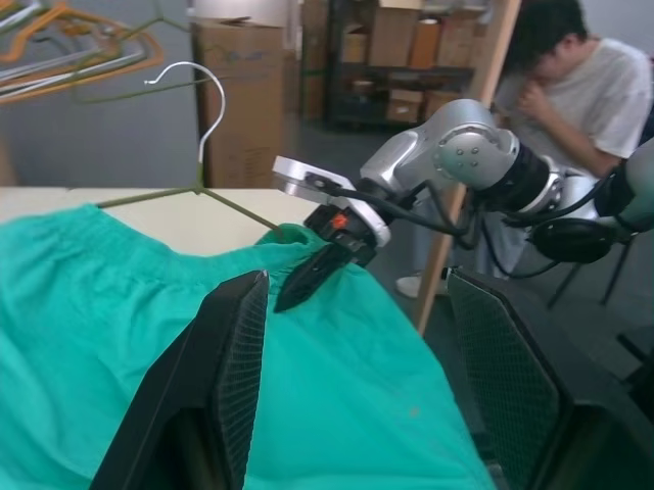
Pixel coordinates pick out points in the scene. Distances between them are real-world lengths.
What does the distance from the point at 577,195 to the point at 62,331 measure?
1.391 feet

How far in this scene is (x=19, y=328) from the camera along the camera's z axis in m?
0.263

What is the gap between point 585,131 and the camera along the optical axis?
3.311ft

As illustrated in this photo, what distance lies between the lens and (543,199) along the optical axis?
35.3cm

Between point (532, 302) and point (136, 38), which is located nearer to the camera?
point (532, 302)

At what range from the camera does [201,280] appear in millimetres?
343

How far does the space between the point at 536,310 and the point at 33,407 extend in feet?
0.914

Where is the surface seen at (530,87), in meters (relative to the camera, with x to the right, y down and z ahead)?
(0.523, -0.410, 1.029)

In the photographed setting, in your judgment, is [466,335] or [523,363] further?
[466,335]

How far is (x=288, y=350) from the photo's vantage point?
0.292m

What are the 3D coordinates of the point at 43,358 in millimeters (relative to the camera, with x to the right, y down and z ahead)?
(-185, 74, 259)

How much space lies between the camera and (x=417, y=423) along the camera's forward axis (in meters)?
0.268

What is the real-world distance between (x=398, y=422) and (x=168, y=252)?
227 mm

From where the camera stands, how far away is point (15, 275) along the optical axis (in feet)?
0.910

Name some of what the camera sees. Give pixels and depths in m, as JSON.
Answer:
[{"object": "person", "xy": [584, 82], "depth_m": 0.989}]

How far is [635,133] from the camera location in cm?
95.7

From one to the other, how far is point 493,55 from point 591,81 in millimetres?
311

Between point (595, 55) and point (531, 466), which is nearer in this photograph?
point (531, 466)
